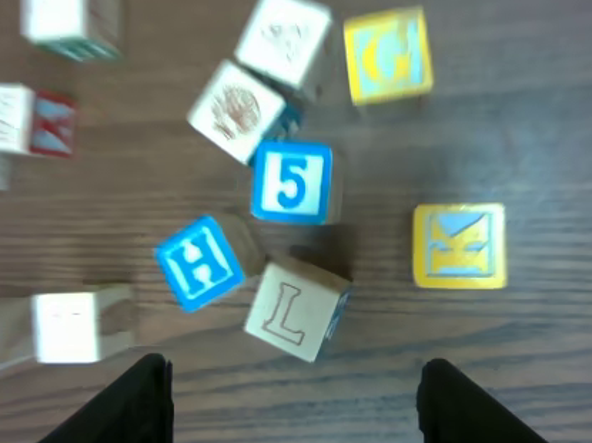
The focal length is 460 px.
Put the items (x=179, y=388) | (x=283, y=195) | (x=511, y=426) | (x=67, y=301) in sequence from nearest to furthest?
(x=511, y=426) → (x=283, y=195) → (x=67, y=301) → (x=179, y=388)

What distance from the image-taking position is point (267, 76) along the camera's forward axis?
181mm

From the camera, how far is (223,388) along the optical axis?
0.217 metres

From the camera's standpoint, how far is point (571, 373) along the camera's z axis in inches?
7.00

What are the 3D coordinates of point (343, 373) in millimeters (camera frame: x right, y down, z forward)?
(21, 66, 202)

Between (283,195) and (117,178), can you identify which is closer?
(283,195)

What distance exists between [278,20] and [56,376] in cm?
20.7

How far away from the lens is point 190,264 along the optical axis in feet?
0.606

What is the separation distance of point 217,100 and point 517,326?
149 millimetres

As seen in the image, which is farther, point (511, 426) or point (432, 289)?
point (432, 289)

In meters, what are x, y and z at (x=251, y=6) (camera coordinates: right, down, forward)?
(-0.020, -0.099, 0.209)

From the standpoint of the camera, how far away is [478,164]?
7.32 inches

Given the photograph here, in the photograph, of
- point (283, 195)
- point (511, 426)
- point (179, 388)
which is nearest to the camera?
point (511, 426)

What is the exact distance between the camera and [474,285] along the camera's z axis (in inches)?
6.24

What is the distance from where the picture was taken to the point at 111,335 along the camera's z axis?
0.687ft

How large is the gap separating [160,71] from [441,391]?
0.196 m

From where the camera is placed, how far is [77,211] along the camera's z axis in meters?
0.237

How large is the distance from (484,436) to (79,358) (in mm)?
183

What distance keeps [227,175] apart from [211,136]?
3.4cm

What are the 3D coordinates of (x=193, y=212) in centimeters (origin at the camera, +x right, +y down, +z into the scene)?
(-4.8, -0.4, 21.9)

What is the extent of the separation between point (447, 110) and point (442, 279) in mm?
73

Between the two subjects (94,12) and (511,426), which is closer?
(511,426)

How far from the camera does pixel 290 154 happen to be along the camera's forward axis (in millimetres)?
174
